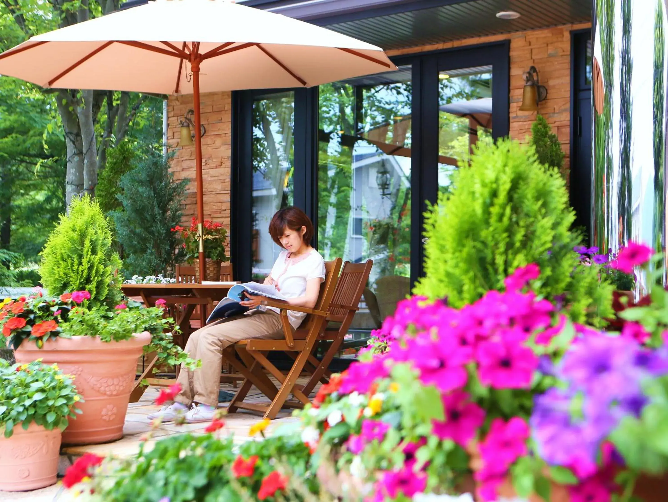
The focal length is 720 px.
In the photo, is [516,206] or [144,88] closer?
[516,206]

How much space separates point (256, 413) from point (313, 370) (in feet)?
5.97

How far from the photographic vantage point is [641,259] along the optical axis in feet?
4.49

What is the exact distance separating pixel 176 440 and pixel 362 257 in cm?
487

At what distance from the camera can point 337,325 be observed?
6500 millimetres

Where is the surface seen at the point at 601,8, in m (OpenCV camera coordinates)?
(1.33, -1.21, 3.60)

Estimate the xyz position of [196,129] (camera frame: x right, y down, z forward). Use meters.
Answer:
(-0.94, -0.83, 4.96)

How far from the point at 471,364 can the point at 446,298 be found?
18.8 inches

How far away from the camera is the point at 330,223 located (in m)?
6.64

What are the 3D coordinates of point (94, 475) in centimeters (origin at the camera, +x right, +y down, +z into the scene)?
(-53, 50, 161)

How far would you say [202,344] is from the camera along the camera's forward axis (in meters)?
4.13

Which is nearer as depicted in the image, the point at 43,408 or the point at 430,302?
the point at 430,302

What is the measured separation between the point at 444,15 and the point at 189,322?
10.7 feet

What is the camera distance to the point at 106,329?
3.35m

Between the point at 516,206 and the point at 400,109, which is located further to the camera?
the point at 400,109

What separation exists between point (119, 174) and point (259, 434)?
4.97m

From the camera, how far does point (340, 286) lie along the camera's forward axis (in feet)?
16.1

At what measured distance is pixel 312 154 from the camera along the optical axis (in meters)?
6.72

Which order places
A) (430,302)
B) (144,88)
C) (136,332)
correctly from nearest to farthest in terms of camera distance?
(430,302) < (136,332) < (144,88)

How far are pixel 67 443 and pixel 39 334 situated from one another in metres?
0.54

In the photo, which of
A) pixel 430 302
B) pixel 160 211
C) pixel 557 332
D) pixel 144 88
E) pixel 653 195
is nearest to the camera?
pixel 557 332

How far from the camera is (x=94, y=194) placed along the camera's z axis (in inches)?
337

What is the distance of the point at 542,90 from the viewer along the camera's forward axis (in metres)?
5.64
